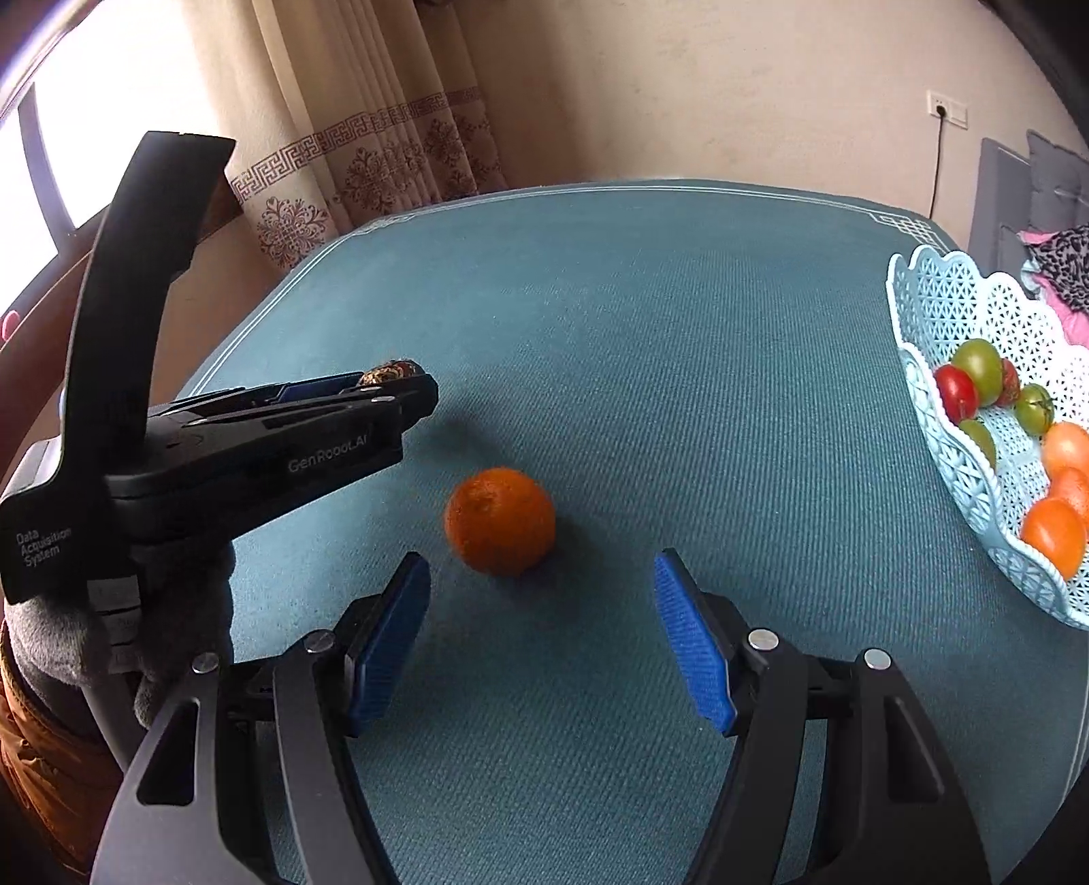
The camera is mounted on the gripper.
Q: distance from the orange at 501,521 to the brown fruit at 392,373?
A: 8.9 centimeters.
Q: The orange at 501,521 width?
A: 3.7 centimeters.
